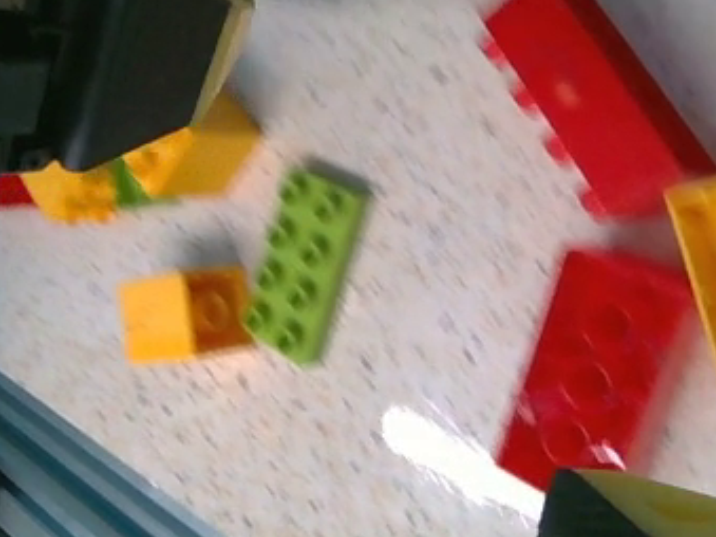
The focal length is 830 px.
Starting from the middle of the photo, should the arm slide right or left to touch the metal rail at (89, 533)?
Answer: left
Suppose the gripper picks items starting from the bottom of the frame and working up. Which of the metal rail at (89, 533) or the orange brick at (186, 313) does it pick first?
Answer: the metal rail
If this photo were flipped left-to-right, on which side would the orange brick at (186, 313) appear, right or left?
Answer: right
